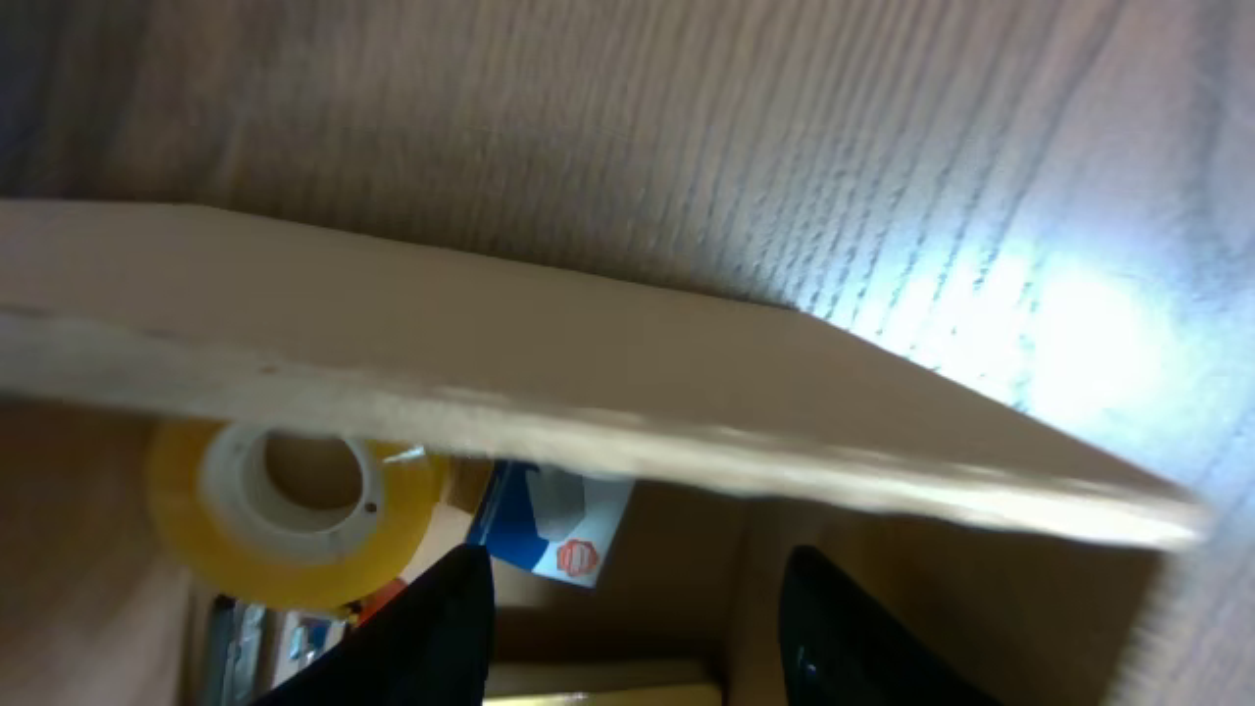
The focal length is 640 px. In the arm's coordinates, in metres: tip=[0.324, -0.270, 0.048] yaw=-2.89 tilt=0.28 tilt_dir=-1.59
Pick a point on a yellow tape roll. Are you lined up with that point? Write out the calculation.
Yellow tape roll: at (281, 585)
Where the gripper would land: (612, 479)
Gap right in the picture ≈ -0.070 m
Gap up in the picture ≈ -0.022 m
Picture right, in the arm's axes = (cos(yaw), sin(yaw)) = (cos(-2.89), sin(-2.89)) = (-0.969, -0.249)
Picture up, in the arm's axes = (-sin(yaw), cos(yaw)) = (0.249, -0.969)
Move = gap right · picture right + gap up · picture up = -0.070 · (-0.969, -0.249) + (-0.022) · (0.249, -0.969) = (0.062, 0.039) m
New position = tip + move = (0.324, -0.270) + (0.062, 0.039) = (0.386, -0.231) m
Distance to move = √(0.062² + 0.039²) = 0.073 m
Lined up (within 0.02 m)? 0.073 ≥ 0.02, so no
